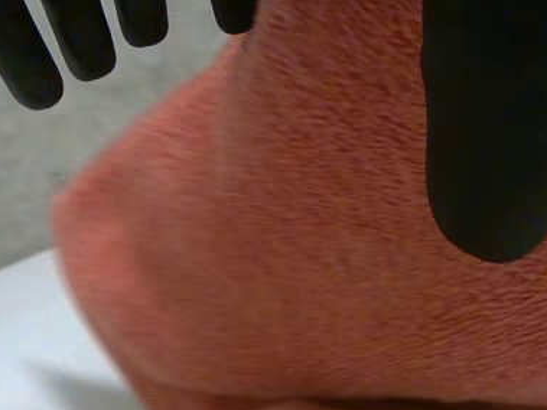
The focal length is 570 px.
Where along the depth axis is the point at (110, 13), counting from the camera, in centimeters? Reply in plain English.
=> Along the camera's viewing axis, the point at (110, 13) is 68.3 centimeters out.
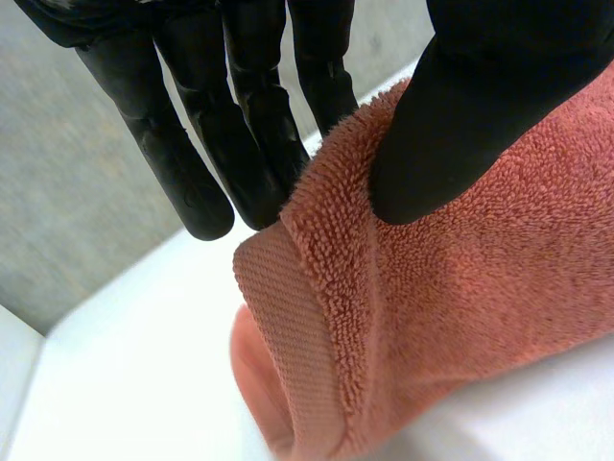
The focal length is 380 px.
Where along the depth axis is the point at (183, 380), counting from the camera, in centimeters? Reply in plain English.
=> Along the camera's viewing axis, the point at (183, 380) is 34.4 centimeters out.
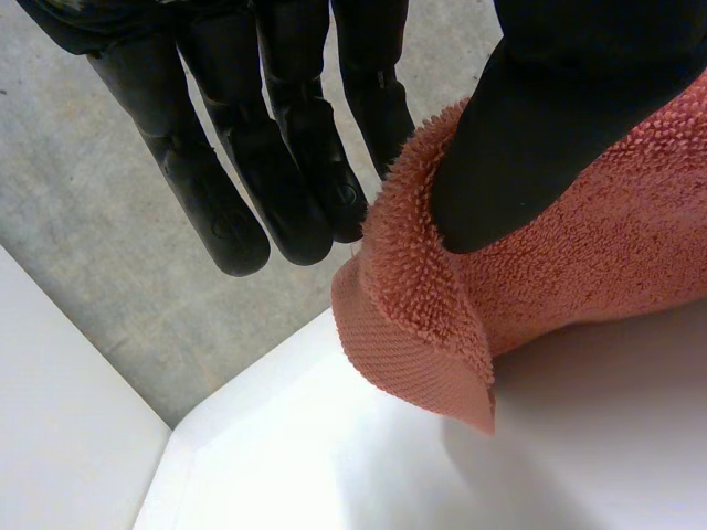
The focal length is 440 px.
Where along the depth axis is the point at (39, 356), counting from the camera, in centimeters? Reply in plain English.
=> Along the camera's viewing axis, the point at (39, 356) is 48.1 centimeters out.
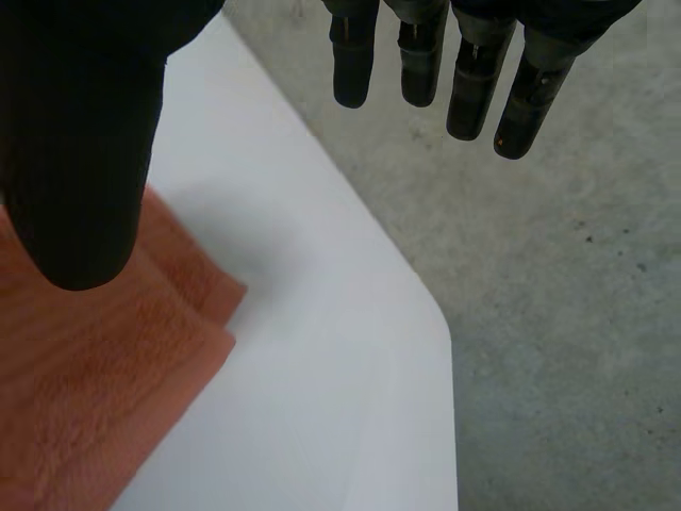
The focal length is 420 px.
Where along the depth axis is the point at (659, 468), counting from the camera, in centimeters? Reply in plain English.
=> Along the camera's viewing axis, the point at (659, 468) is 62.0 centimeters out.
